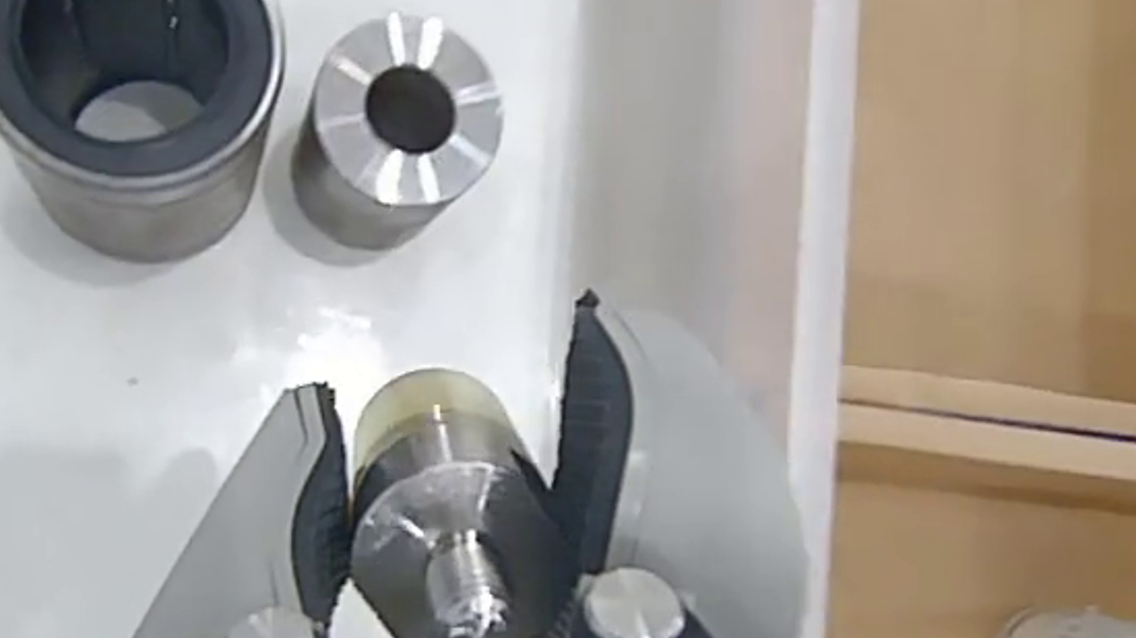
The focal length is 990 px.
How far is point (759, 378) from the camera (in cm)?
17.7
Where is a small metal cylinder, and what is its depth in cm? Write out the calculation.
Position in the image: (407, 108)
Opposite edges: (323, 64), (455, 197)
Span in pixels = √((455 − 323)² + (197 − 64)²) = 187 px
Actual span ≈ 3.6 cm
Distance = focal length × actual span ÷ span in pixels = 990 × 3.6 ÷ 187 = 19.1 cm
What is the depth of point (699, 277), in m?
0.201
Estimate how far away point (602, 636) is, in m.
0.088
